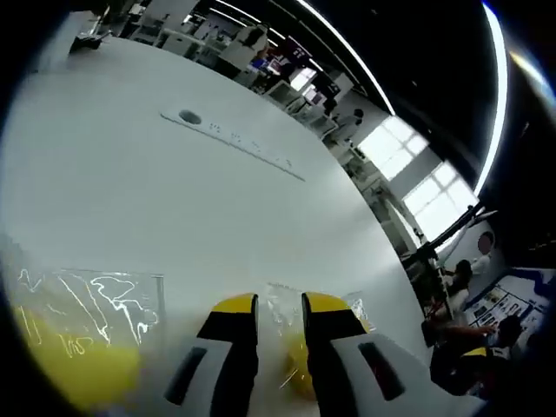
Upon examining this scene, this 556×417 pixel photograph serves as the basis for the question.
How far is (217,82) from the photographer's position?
1.649 ft

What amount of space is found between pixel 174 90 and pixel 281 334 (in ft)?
1.415

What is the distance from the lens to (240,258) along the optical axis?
0.514 feet

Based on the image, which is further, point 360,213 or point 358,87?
point 358,87

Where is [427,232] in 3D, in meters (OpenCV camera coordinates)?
(3.593, 0.568, 3.430)

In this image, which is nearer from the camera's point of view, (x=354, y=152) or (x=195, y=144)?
(x=195, y=144)

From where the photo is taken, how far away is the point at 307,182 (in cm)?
38.6

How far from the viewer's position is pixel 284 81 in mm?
1940

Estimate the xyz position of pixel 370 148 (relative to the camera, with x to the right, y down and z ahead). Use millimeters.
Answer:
(2693, -1842, 4876)

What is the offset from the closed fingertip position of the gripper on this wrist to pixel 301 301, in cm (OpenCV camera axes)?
(2.2, 4.2, 4.4)

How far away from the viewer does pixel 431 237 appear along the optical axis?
10.951 feet

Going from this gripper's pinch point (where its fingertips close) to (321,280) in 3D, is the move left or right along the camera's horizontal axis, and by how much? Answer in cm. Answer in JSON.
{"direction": "right", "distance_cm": 5.2}

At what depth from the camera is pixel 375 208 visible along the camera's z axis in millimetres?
4317

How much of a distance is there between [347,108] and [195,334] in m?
6.947

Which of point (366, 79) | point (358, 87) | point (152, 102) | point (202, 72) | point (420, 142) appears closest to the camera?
point (152, 102)

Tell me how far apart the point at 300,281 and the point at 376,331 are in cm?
17.1

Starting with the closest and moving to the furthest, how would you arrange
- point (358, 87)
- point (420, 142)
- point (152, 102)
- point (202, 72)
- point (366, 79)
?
point (152, 102) < point (202, 72) < point (420, 142) < point (366, 79) < point (358, 87)

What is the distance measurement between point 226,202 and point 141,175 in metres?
0.094

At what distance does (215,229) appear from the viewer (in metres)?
0.158

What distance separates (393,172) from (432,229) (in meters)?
1.884

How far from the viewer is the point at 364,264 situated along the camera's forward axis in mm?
324

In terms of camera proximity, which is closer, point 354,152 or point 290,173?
point 290,173

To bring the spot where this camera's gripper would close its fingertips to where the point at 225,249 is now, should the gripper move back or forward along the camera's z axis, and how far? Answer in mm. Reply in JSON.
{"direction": "forward", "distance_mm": 28}

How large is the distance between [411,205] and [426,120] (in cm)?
226.2

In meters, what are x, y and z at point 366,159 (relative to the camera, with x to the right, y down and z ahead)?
(2.278, -1.335, 4.443)

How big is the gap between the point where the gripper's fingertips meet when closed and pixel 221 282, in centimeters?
4.4

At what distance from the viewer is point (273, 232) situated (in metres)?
0.210
